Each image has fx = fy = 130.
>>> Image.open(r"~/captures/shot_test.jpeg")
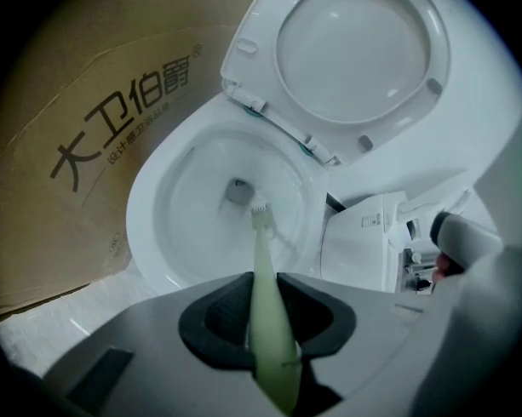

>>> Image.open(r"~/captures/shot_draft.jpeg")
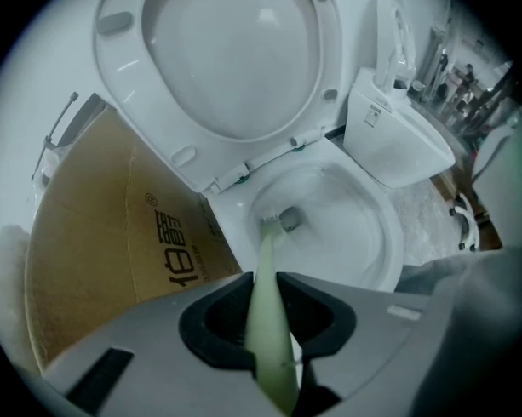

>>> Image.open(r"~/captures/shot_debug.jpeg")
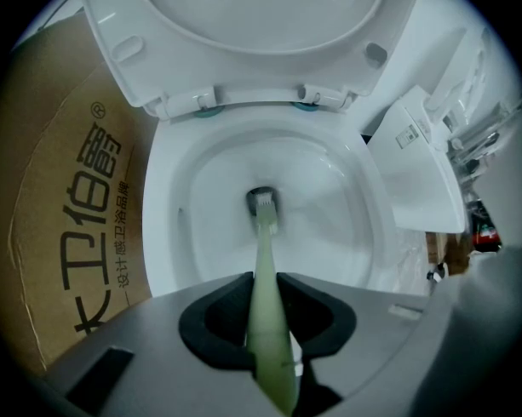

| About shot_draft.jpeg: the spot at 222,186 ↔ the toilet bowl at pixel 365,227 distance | 35.9 centimeters |
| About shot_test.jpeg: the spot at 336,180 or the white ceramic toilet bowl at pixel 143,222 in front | the white ceramic toilet bowl at pixel 143,222 |
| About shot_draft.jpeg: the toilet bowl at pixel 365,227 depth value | 27.2 centimeters |
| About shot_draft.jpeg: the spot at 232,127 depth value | 18.8 centimeters |
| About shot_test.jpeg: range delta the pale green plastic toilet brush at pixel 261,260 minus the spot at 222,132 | -12.5 centimeters |
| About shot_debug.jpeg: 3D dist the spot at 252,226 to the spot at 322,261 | 17.9 centimeters |
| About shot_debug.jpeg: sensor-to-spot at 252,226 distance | 32.0 centimeters |
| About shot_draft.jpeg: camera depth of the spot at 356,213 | 29.4 centimeters |
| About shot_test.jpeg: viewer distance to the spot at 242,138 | 29.5 centimeters |
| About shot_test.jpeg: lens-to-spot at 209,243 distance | 27.5 centimeters |
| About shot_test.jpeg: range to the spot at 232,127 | 24.8 centimeters |
